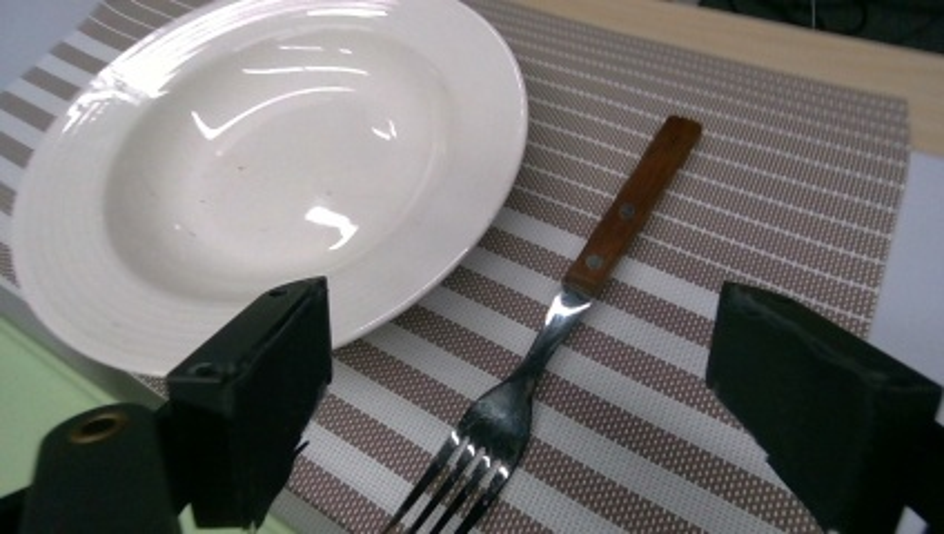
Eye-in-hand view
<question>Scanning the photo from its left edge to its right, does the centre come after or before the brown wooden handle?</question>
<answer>before</answer>
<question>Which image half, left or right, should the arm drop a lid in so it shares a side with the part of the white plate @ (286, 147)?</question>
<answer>left</answer>
